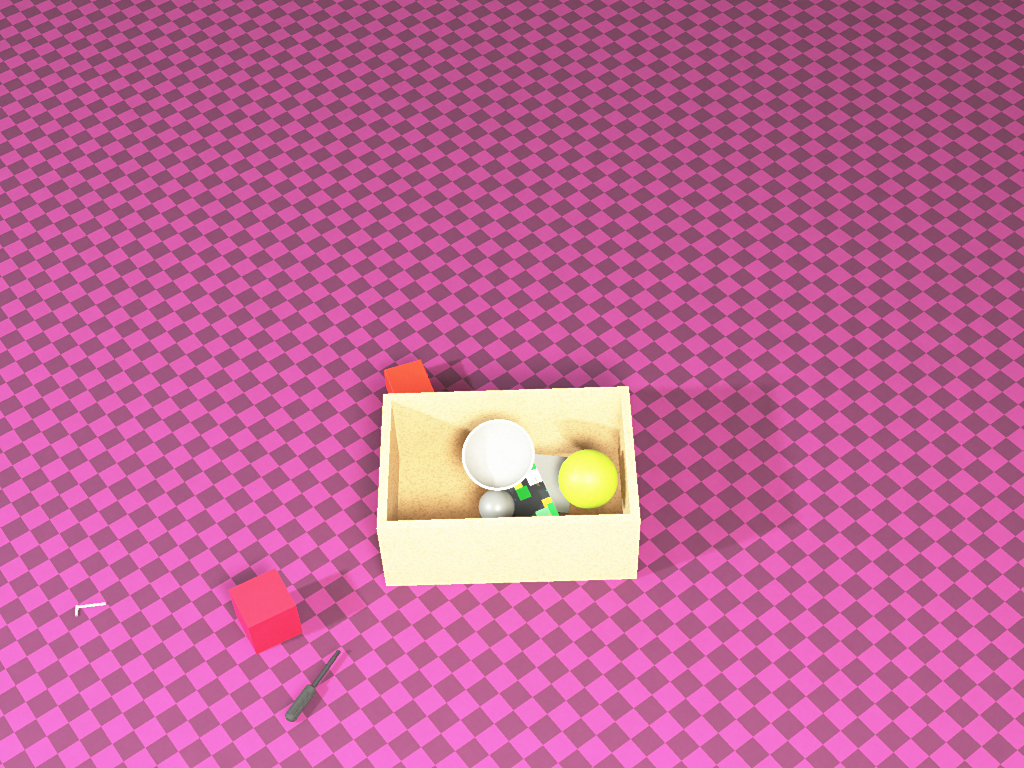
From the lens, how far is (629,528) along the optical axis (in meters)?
1.729

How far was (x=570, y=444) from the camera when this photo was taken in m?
1.916

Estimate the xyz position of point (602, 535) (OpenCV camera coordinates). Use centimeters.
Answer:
(10.4, 17.4, 173.8)

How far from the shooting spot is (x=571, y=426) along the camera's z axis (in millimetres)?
1888

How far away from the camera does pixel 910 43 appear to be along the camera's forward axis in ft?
8.052

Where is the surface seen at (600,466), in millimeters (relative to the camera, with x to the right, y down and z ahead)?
(104, 97, 1777)

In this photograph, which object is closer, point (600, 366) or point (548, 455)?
point (548, 455)

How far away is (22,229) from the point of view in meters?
2.229

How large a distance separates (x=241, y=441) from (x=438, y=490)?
27.3 cm

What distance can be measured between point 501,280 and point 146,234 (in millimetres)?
532

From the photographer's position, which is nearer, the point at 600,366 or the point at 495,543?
the point at 495,543

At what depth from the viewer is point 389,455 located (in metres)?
1.792

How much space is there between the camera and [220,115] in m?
2.385

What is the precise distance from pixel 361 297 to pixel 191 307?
0.781 feet

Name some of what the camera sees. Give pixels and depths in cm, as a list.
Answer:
- cube [265,611]: 172.5 cm
- ball [496,504]: 177.3 cm

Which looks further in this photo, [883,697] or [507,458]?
[507,458]

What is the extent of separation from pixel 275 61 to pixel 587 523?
1120 millimetres

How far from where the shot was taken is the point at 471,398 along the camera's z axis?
184.3 cm
